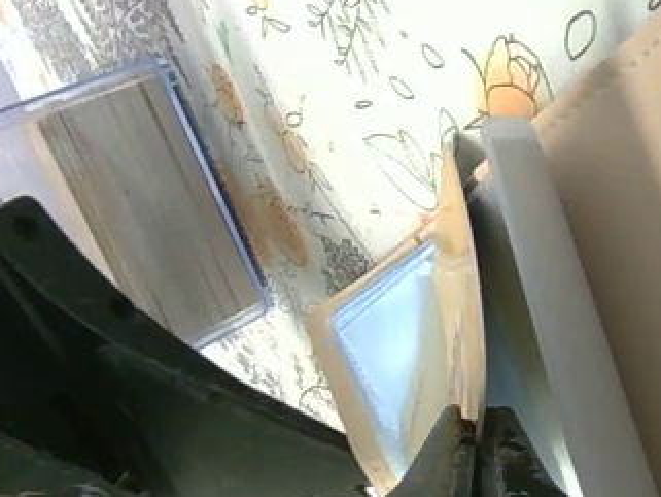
additional distance the spot at pixel [5, 349] beyond the spot at pixel [528, 471]: 0.14 m
depth to the spot at pixel [581, 357]: 0.12 m
nearer item, the spot at pixel [375, 116] vs the spot at pixel [225, 436]: the spot at pixel [375, 116]
the spot at pixel [46, 384] distance from lens: 0.25 m
camera depth of the spot at pixel [83, 9]: 0.38 m
